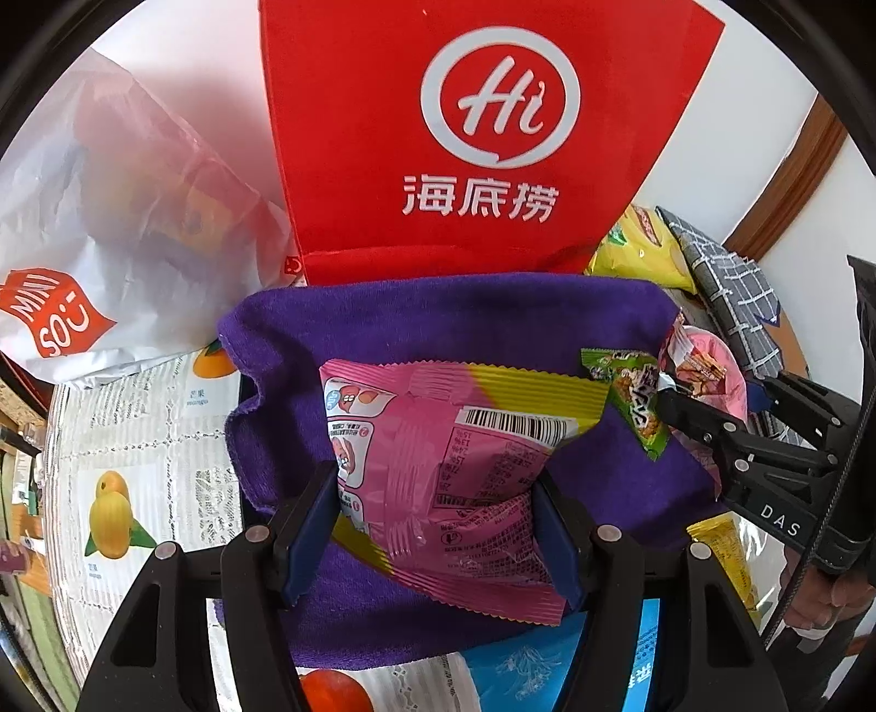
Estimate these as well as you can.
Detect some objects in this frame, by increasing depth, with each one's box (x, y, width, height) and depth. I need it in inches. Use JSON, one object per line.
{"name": "purple towel", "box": [219, 274, 498, 395], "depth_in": 5.3}
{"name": "yellow snack bag", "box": [584, 205, 112, 90], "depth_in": 10.3}

